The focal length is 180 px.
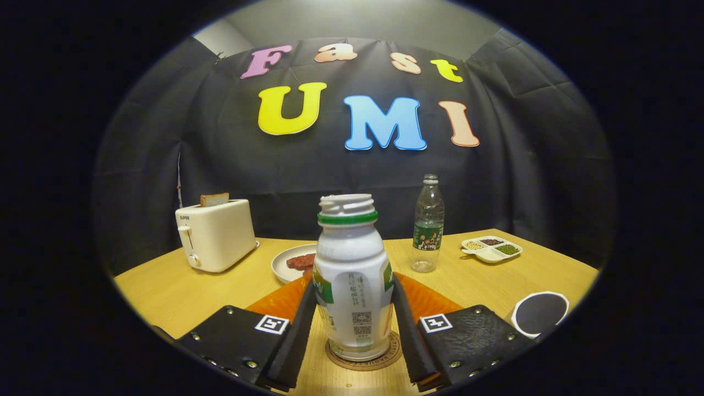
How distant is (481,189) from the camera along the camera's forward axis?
2.089ft

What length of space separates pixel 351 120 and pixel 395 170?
0.866ft

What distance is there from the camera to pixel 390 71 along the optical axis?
562 mm

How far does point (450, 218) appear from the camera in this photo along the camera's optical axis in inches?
25.55

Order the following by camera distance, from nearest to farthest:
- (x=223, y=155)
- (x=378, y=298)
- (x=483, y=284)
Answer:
1. (x=378, y=298)
2. (x=483, y=284)
3. (x=223, y=155)

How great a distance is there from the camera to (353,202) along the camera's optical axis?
99 millimetres

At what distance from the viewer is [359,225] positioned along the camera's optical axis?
3.90 inches

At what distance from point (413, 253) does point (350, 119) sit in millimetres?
552

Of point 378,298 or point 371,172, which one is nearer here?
point 378,298

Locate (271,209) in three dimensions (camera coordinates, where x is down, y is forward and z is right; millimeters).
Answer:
(20, 605, -319)

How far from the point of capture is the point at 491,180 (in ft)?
2.045

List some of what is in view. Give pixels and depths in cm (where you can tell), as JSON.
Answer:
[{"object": "white cup", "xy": [539, 314]}, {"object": "round cork coaster", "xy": [394, 355]}, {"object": "clear water bottle", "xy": [428, 226]}, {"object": "white juice bottle", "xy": [352, 275], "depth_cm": 9.4}, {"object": "orange mat", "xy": [427, 302], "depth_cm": 8.6}, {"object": "wooden table", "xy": [160, 286]}]

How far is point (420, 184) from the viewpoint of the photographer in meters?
0.626

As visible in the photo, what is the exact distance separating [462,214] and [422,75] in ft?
2.400

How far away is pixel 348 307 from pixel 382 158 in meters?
0.584

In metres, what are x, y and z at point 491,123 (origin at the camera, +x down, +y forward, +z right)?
(-0.428, 0.573, 0.608)

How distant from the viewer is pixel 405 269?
1.011ft

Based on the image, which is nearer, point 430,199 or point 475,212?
point 430,199
